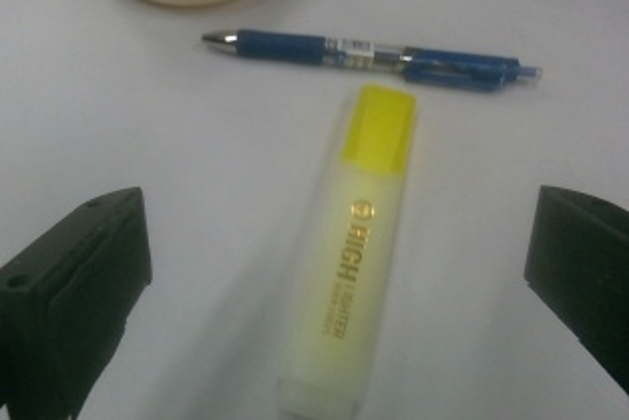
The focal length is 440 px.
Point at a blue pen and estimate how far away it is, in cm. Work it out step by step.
Pixel: (372, 57)
Edge pixels: (203, 42), (536, 79)
Size in the image = √((536 - 203)² + (79 - 42)²) = 335 px
Actual size ≈ 15.1 cm
Distance = focal length · actual size / size in the image = 440 · 15.1 / 335 = 19.8 cm
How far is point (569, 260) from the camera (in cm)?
8.2
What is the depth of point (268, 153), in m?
0.175
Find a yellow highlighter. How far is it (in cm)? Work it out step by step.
Pixel: (350, 270)
Edge pixels: (314, 247), (391, 263)
Size in the image = √((391 - 314)² + (263 - 247)²) = 79 px
Actual size ≈ 2.7 cm
Distance = focal length · actual size / size in the image = 440 · 2.7 / 79 = 15.0 cm
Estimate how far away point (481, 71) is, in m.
0.191
